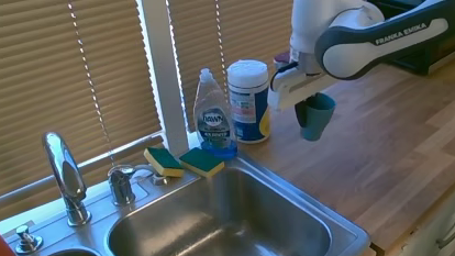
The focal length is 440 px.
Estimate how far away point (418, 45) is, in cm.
70.3
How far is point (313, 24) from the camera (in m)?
0.820
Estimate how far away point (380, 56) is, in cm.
72.8
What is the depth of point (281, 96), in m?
0.890
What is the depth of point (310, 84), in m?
0.934
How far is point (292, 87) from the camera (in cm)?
90.3
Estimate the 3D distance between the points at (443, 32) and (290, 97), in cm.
34.0
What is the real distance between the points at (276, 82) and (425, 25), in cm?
31.6
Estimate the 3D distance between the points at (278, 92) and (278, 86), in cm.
1.4
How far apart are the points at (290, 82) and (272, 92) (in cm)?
4.5
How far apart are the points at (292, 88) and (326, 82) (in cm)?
10.4
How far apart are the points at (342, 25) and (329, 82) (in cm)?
24.0
